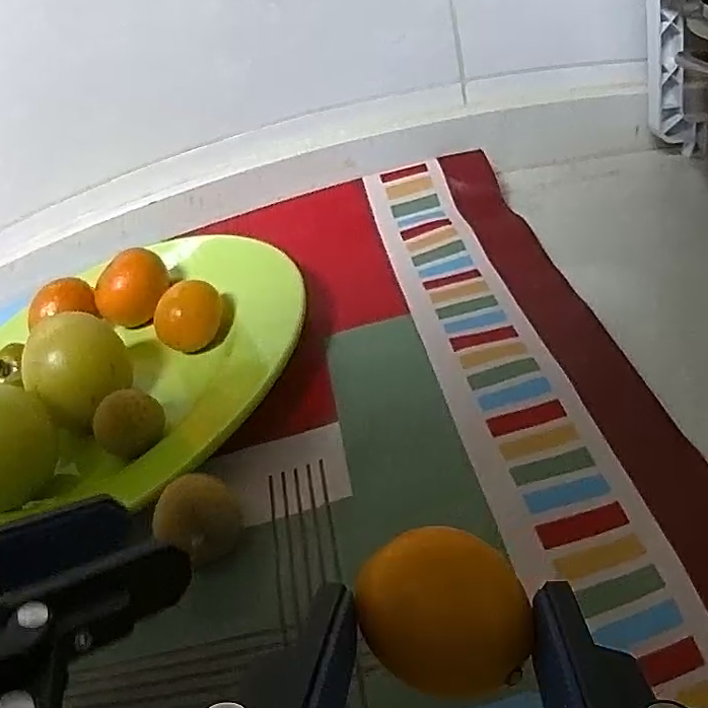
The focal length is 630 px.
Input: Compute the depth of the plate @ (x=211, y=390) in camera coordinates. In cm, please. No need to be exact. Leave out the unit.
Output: 23
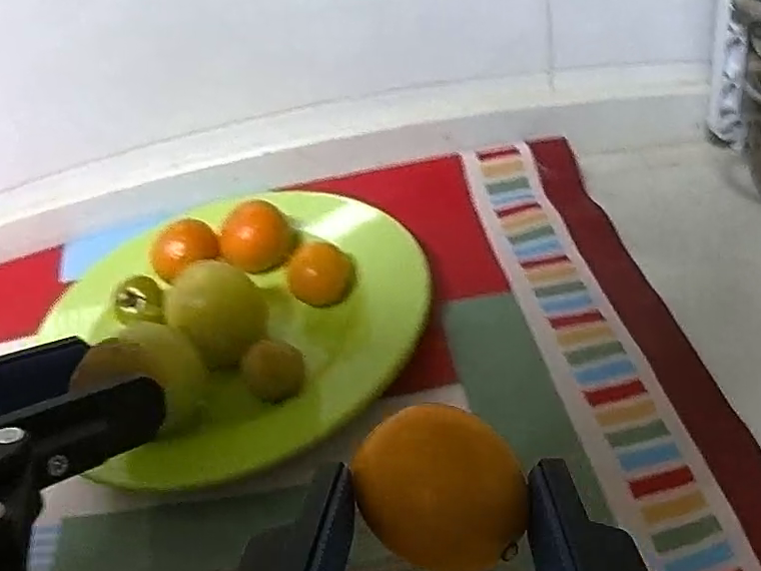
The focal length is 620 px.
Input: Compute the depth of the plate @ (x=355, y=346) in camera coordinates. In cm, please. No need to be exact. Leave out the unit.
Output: 28
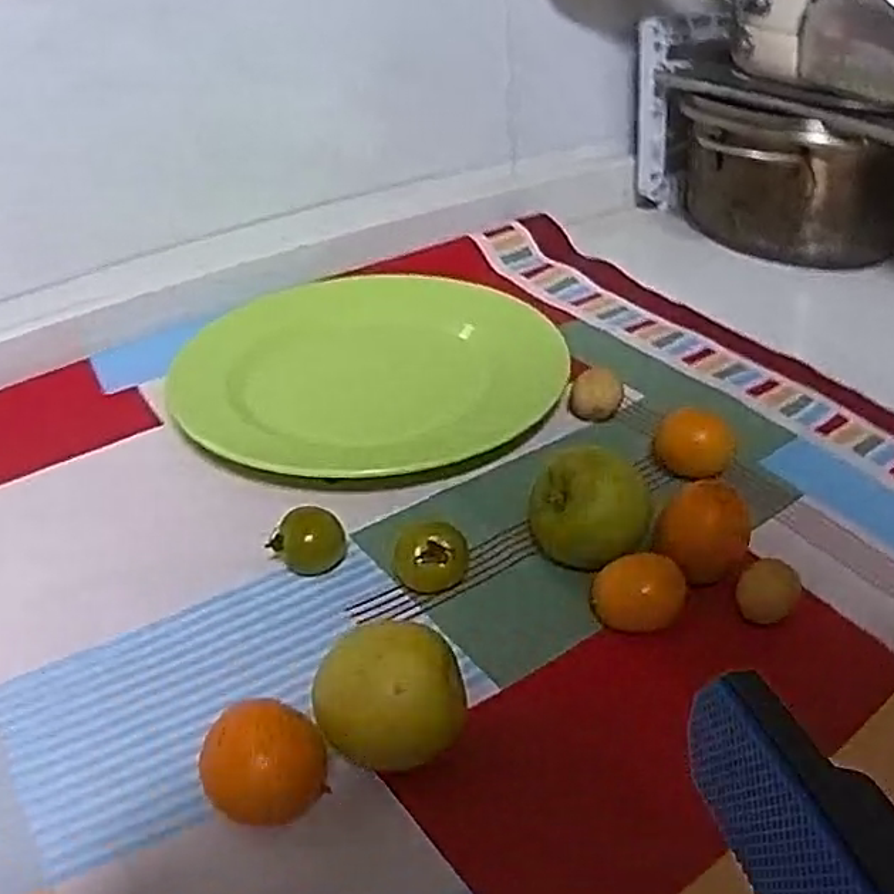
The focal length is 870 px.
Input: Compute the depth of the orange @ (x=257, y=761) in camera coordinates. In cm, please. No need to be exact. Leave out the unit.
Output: 25
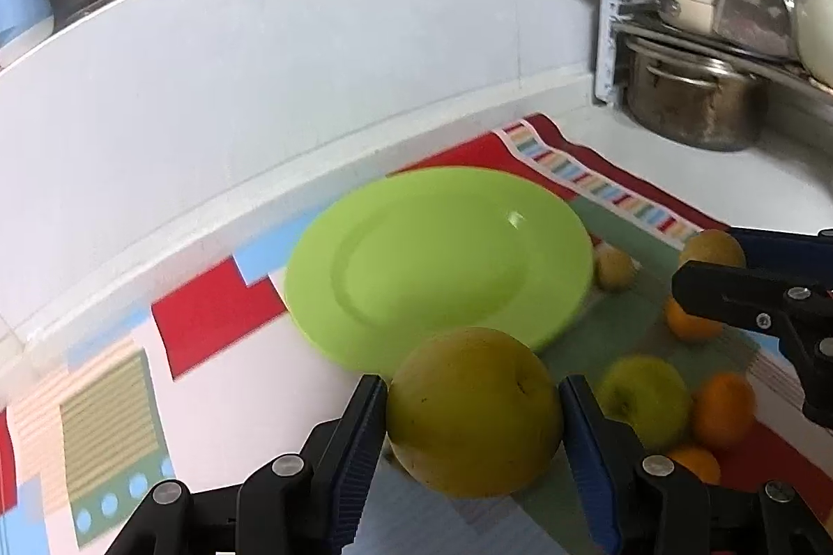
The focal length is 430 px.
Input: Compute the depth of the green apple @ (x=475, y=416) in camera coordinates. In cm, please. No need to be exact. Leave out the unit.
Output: 10
